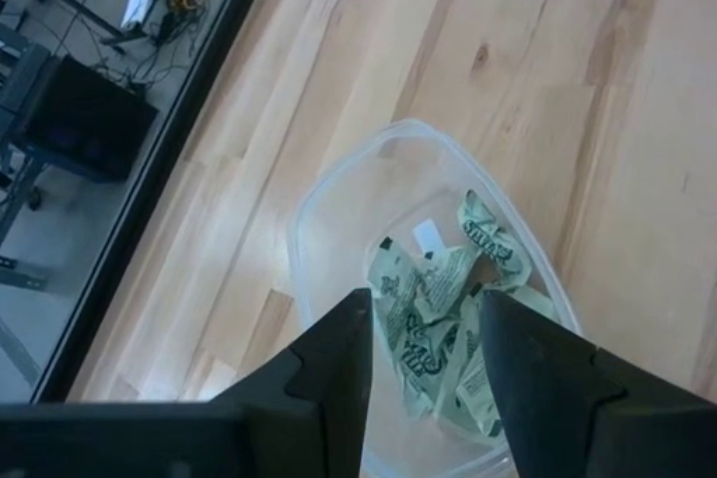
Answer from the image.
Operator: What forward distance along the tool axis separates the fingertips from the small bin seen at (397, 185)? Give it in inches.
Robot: approximately 6.0 inches
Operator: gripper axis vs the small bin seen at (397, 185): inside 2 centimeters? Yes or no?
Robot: yes
